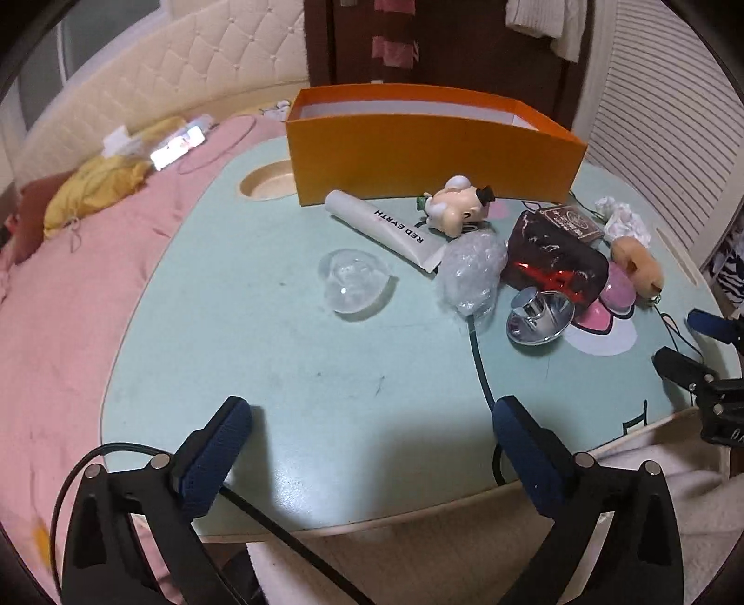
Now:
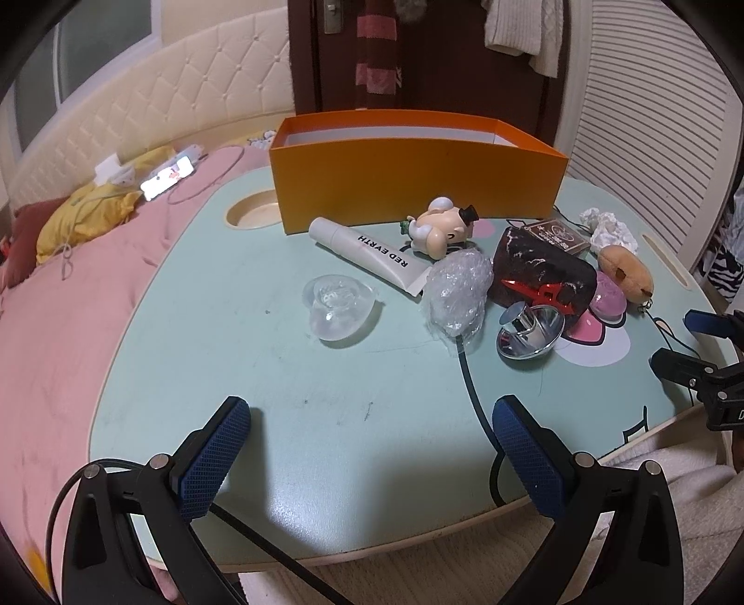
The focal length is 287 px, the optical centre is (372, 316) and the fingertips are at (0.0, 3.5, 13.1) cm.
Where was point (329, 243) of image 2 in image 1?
[345, 216]
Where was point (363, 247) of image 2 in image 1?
[379, 221]
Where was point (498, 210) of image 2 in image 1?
[515, 191]
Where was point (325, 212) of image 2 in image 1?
[341, 185]
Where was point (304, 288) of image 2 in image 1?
[319, 262]
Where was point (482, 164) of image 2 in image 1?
[500, 144]
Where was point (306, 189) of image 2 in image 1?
[321, 161]
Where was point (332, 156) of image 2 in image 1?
[346, 128]
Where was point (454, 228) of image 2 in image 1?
[470, 208]
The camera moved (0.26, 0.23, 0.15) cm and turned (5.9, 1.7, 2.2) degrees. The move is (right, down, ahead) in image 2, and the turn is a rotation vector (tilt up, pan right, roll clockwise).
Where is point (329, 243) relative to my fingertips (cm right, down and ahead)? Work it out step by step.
In image 1: (345, 216)
Lens distortion: small
With the camera's turn undone = (345, 216) rotated by (-5.9, -1.7, -2.2) degrees = (334, 249)
Shift in y = 249 - 243 = 6 px, too small to triangulate
Estimated depth ~ 17.1 cm
Right of the camera ~ -2.6 cm
Down from the camera ~ -4.5 cm
Offset = (right, down, depth) - fingertips = (-2.6, -4.5, 17.1) - (0.0, 3.5, 13.1) = (-2.6, -8.0, 4.0) cm
If I closed now, would that point be between the fingertips? no
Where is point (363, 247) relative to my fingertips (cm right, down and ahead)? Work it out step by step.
In image 1: (379, 221)
Lens distortion: small
With the camera's turn undone = (379, 221) rotated by (-5.9, -1.7, -2.2) degrees = (367, 253)
Shift in y = 253 - 247 = 6 px, too small to triangulate
Estimated depth ~ 15.9 cm
Right of the camera = (x - centre x) * depth / focal length = (363 - 372) * 15.9 / 287 = -0.5 cm
Down from the camera = (y - centre y) * depth / focal length = (247 - 316) * 15.9 / 287 = -3.8 cm
Offset = (right, down, depth) - fingertips = (-0.5, -3.8, 15.9) - (0.0, 3.5, 13.1) = (-0.5, -7.3, 2.8) cm
If I closed now, would that point be between the fingertips? no
